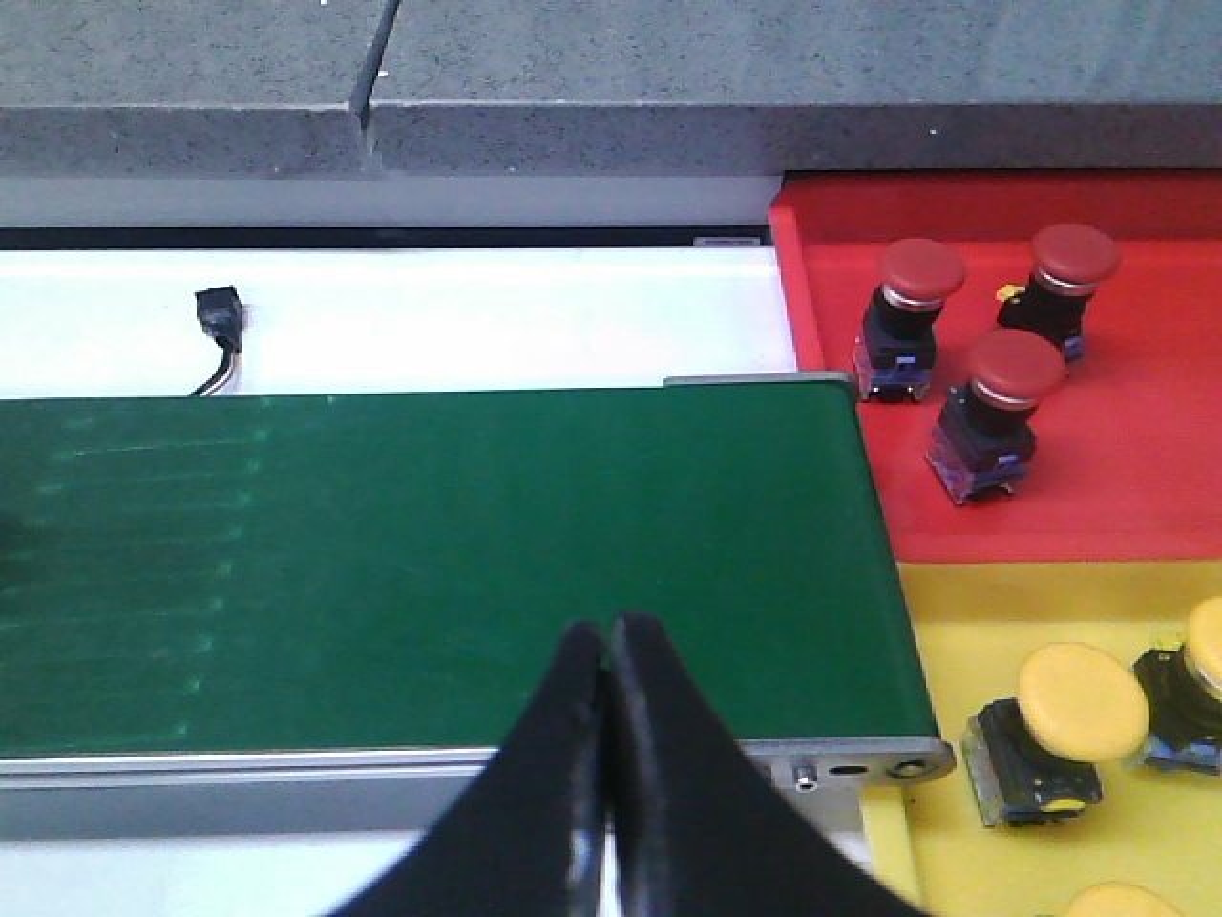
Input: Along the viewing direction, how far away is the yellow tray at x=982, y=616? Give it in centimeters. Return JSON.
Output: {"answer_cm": 38.5}
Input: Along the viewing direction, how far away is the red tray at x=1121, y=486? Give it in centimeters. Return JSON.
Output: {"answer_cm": 42.8}
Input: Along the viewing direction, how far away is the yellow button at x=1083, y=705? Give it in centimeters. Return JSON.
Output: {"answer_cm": 28.5}
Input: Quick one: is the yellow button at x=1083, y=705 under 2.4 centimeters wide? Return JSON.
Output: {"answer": false}
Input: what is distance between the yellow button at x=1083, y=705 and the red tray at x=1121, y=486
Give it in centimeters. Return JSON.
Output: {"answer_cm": 17.9}
